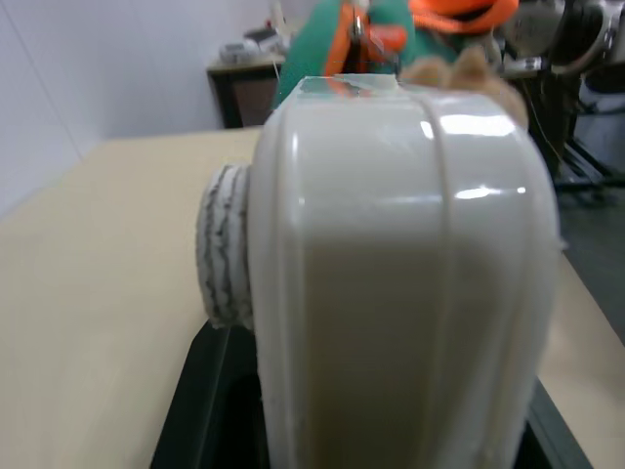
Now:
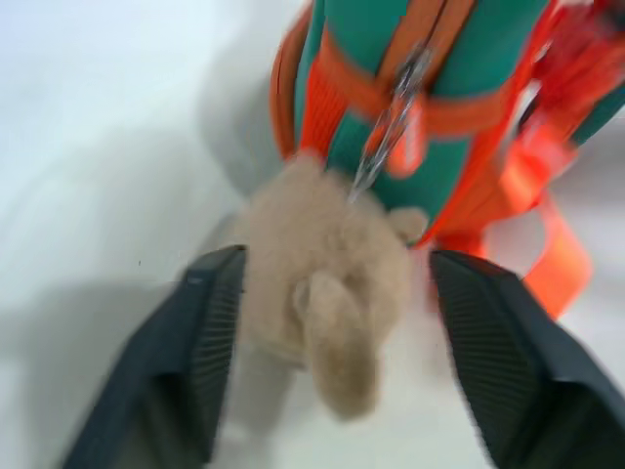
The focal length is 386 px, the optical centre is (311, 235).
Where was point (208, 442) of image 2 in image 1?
on the gripper
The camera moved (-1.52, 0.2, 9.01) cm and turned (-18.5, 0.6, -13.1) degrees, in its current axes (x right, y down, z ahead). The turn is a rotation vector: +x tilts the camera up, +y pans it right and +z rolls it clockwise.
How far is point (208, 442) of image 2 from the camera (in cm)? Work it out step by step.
In image 1: it moves with the camera, so can't triangulate
Depth by eye ≈ 6.9 cm
